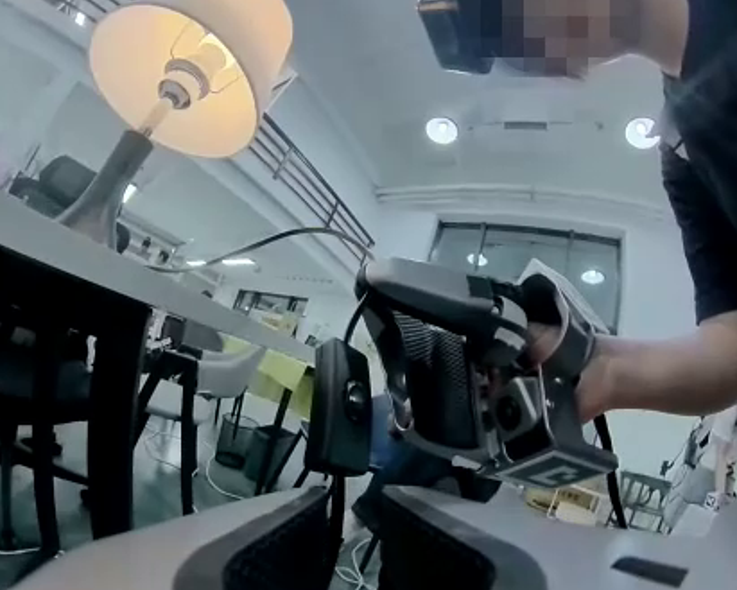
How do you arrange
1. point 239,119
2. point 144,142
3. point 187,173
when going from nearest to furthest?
point 144,142 < point 239,119 < point 187,173

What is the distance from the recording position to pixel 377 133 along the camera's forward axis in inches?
203.28

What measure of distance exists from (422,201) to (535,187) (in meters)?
2.13

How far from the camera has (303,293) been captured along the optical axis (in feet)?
19.43

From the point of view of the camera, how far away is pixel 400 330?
169 mm

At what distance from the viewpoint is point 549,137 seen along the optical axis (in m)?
3.78

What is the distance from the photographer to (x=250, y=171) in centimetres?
310.1

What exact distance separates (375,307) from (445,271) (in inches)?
1.84

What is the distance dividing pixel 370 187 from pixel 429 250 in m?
1.86

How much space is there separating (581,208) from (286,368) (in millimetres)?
5442

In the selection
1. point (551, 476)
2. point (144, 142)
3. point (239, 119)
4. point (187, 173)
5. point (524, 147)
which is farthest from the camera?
point (524, 147)

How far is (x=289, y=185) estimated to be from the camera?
4.00 m

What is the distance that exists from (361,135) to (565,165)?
3692 millimetres

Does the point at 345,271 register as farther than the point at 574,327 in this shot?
Yes

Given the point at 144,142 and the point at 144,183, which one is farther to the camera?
the point at 144,183

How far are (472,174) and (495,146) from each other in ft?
2.48

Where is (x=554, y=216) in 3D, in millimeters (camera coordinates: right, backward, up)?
(3231, -4349, 1501)

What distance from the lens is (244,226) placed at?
12.773ft

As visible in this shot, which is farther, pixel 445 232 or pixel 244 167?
pixel 445 232

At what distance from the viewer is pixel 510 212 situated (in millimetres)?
4731

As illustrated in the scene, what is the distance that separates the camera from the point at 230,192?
120.88 inches

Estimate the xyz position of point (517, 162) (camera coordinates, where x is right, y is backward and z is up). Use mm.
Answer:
(2595, -4467, 2429)

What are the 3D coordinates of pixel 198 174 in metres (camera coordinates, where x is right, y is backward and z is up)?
(-1.940, -2.834, 1.499)
